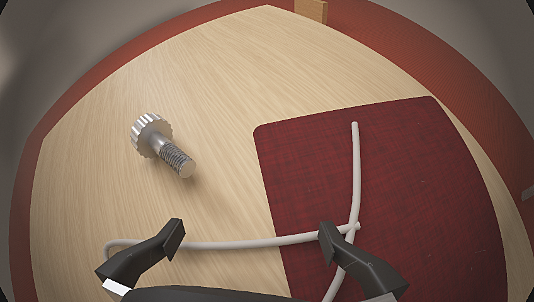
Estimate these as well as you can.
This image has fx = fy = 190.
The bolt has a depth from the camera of 5.2 in.
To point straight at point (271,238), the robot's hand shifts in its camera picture down.
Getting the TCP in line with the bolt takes 3.2 in to the left and 1.8 in up.
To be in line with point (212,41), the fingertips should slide 3.2 in to the left.
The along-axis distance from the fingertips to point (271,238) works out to 0.2 in.
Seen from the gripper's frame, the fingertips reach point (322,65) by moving 3.1 in to the right, 4.6 in up and 5.6 in forward.
